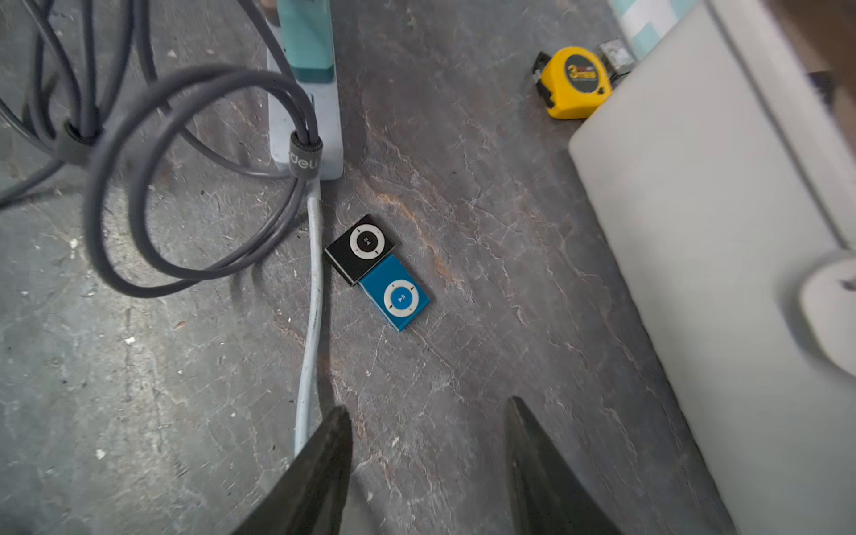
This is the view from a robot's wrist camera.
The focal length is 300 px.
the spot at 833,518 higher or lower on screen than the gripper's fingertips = lower
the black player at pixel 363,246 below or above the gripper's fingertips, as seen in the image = above
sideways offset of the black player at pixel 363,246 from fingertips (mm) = left 40
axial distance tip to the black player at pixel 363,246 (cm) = 11.7
